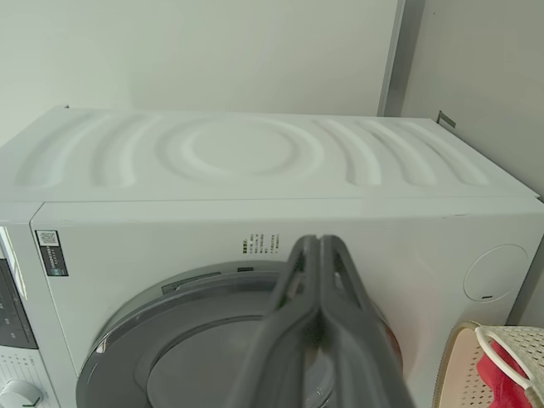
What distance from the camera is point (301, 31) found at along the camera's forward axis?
0.803 meters

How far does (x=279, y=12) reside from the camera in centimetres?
78.1

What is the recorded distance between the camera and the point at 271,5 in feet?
2.533

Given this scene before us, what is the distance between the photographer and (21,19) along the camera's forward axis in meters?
0.765
